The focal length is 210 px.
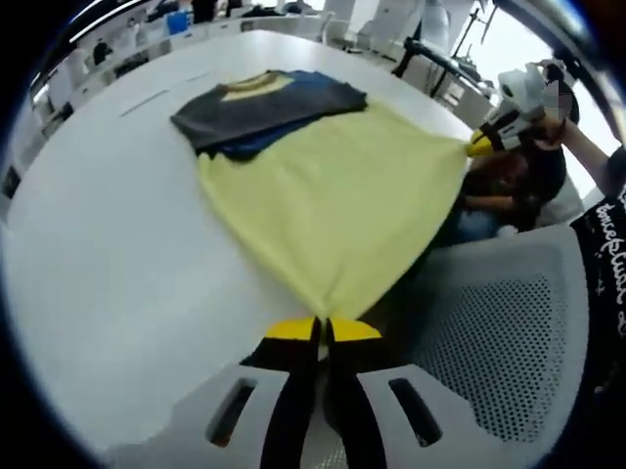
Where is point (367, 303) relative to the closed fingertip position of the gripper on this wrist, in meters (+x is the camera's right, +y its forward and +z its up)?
(0.036, 0.015, -0.001)

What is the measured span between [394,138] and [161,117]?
1.283ft

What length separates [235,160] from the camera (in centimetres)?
21.1

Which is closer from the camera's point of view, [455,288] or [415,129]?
[455,288]

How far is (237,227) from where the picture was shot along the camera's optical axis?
175mm

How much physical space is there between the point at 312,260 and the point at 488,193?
887 millimetres

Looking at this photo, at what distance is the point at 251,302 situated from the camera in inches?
5.99

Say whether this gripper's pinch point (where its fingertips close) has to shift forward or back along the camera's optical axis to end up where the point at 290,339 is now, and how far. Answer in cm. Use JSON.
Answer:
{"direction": "back", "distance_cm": 3.9}

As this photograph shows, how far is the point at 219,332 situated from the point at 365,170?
0.222 metres

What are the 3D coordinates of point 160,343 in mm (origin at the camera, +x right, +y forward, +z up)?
(-134, 116, -94)

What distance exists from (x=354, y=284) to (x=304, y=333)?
0.217ft

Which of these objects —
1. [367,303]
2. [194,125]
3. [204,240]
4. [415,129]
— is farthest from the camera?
[415,129]

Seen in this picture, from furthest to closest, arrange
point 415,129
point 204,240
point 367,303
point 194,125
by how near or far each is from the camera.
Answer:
point 415,129, point 194,125, point 204,240, point 367,303

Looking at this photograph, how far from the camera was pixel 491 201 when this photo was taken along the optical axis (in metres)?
0.573

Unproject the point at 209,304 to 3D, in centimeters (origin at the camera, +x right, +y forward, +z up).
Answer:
(-9.0, 14.4, -5.9)

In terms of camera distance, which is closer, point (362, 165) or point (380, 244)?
point (380, 244)

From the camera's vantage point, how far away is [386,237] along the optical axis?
17.9 centimetres

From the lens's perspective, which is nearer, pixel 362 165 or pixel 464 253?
pixel 464 253

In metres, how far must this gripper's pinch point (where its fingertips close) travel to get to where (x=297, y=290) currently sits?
0.035

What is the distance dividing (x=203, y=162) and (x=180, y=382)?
0.733ft

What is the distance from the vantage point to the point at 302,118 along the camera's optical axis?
0.263 m

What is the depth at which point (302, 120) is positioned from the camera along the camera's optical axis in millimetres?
263

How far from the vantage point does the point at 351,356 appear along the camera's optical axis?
72mm

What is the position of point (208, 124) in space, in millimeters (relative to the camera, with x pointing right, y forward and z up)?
(-153, 228, 147)

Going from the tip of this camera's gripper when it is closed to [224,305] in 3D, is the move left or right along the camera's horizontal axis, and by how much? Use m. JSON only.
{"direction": "left", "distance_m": 0.074}

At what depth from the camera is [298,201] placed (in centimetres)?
19.1

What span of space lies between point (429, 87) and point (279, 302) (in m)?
2.269
